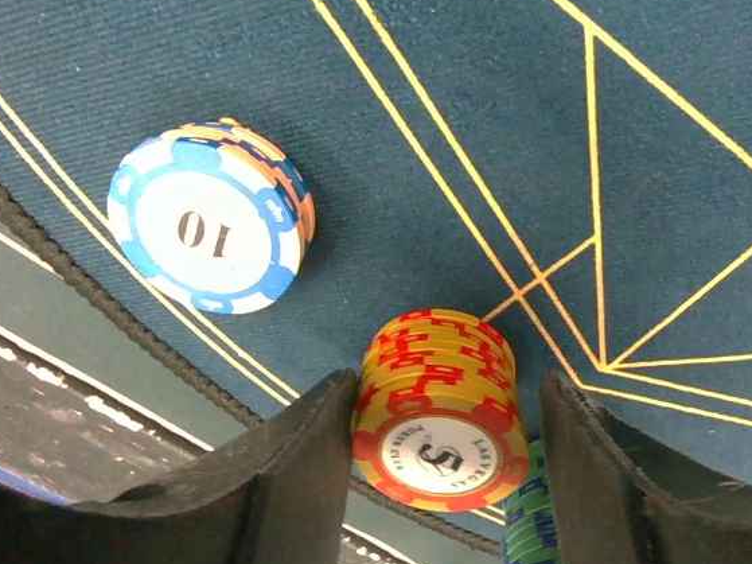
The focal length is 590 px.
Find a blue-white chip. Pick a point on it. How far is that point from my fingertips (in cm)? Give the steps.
Where the fingertips would meet: pixel (445, 414), depth ≈ 14.8 cm
Blue-white chip: pixel (202, 221), depth ≈ 11.9 cm
Ahead = object depth - fingertip depth = 11.9 - 14.8 = -2.9 cm
Right of the fingertips ≈ -4.9 cm
Down from the fingertips ≈ -4.4 cm
Straight-line distance = sqrt(ahead^2 + right^2 + down^2) = sqrt((-2.9)^2 + (-4.9)^2 + (-4.4)^2) = 7.2 cm
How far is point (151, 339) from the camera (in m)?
0.162
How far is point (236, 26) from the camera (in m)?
0.112
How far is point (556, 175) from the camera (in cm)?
12.5
